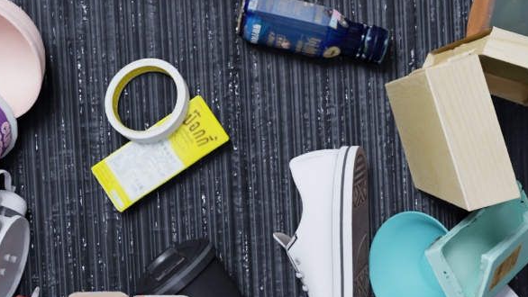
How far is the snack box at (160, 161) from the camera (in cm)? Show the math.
Edges: (103, 190), (214, 116)
Physical size ≈ 15.1 cm
Apparent size = √((214 - 103)² + (190 - 116)²) = 133 px
Focal length ≈ 830 px
Distance = focal length × physical size / apparent size = 830 × 15.1 / 133 = 94.2 cm
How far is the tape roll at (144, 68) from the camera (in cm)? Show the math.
Edges: (104, 99), (190, 99)
Physical size ≈ 9.5 cm
Apparent size = 190 - 104 = 86 px
Distance = focal length × physical size / apparent size = 830 × 9.5 / 86 = 91.7 cm
